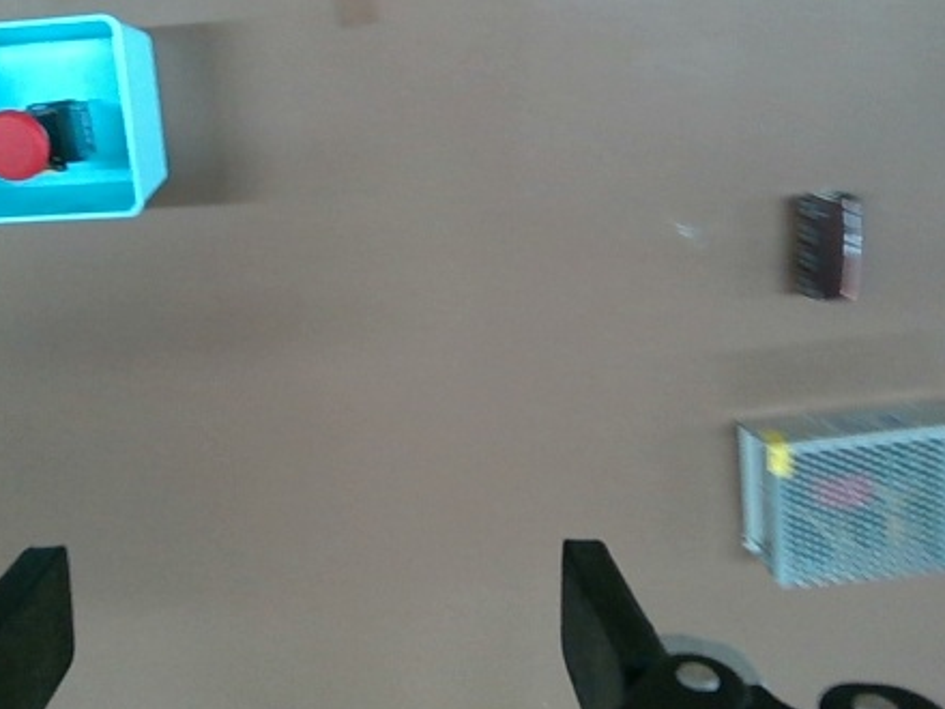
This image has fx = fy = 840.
**By how much, and which way, is the red button off to the side of the gripper? In inches, please. Answer in JSON. Use signs: + is left.**
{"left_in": 7.2}

**How far away from the viewer does the red button sit? In inches, please. Answer in JSON.**
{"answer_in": 17.5}

**In the gripper's own frame, where vertically is the red button compared with the gripper's line of pointing? In inches, please. Answer in JSON. Positive means down.**
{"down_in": -3.6}

